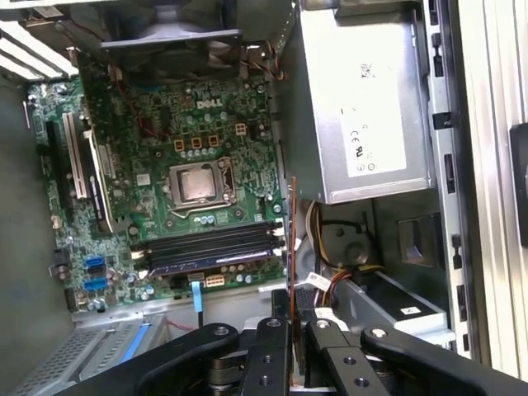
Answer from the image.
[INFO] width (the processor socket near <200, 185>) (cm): 5
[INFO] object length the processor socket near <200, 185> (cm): 7
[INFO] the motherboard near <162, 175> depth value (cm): 35
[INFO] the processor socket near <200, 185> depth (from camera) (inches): 14
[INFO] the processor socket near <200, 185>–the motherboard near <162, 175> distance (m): 0.04
